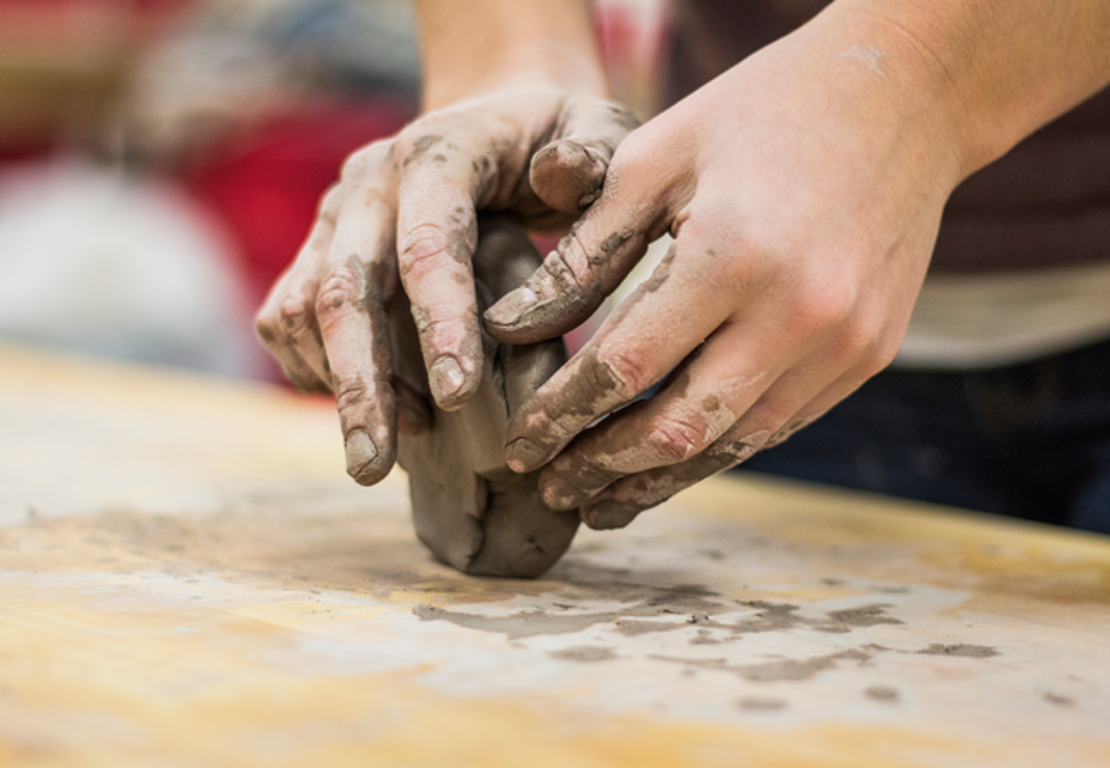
Operator: What length does the lump of clay have (m)?
Robot: roughly 0.120m
